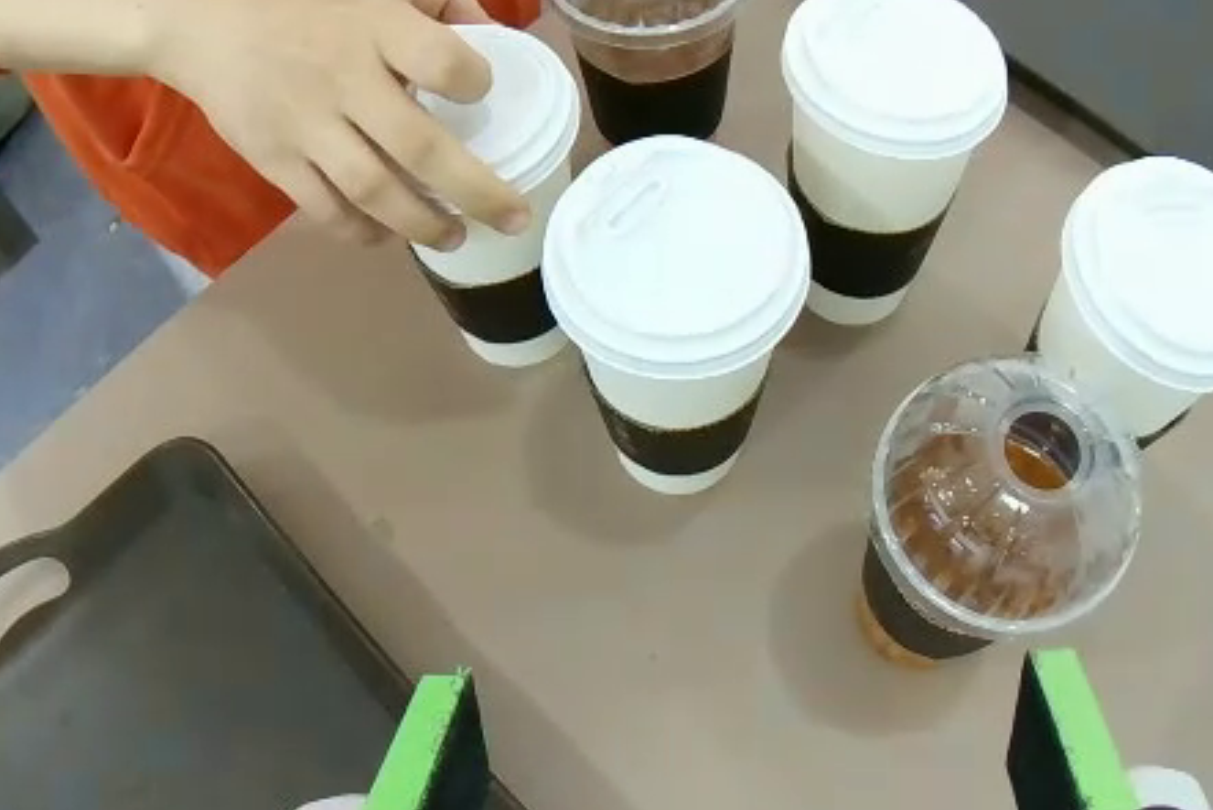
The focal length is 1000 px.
- The white cup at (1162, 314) is fixed in place; which horizontal direction should the white lid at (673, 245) be shifted to reach it?
- right
- With an aperture of 2.5 inches, is the gripper wide enough for the white lid?
- nope
